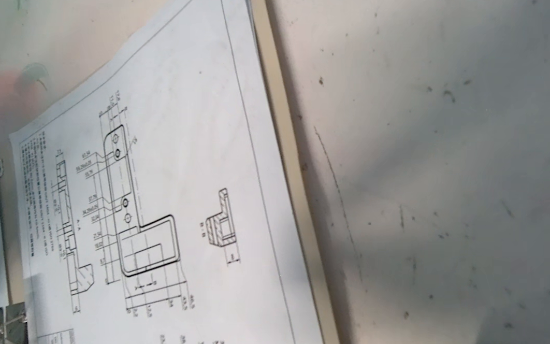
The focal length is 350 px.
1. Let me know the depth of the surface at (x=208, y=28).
16.0 centimeters
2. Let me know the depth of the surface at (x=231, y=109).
15.0 centimeters
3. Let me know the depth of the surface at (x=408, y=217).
10.2 centimeters
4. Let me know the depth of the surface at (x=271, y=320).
13.5 centimeters
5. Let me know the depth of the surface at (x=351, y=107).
11.5 centimeters
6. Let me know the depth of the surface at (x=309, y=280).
12.4 centimeters
